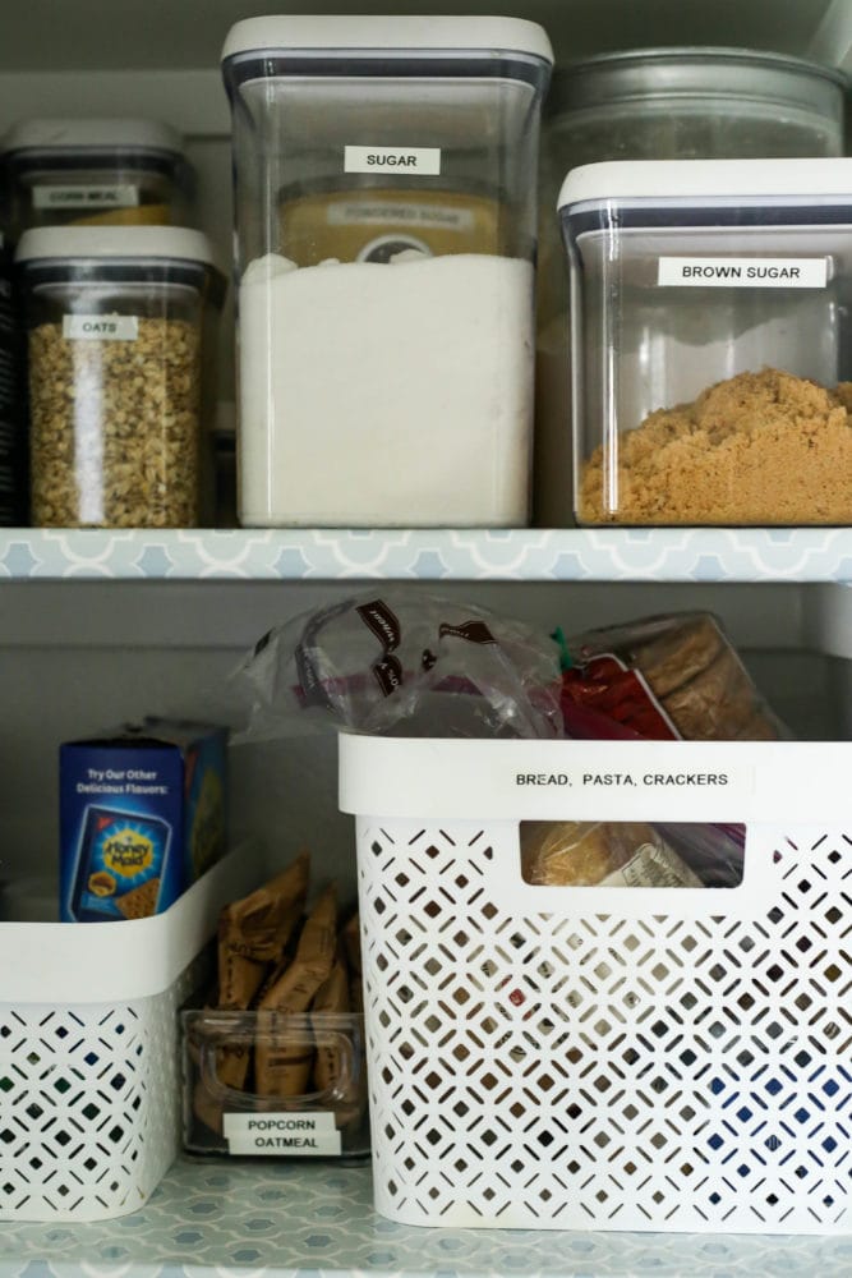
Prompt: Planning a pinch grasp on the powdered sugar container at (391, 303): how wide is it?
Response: 14.5 cm

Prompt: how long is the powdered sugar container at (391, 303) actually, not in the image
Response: 24.8 cm

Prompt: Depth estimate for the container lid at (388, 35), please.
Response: 100.7 cm

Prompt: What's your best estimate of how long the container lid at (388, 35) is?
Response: 15.6 cm

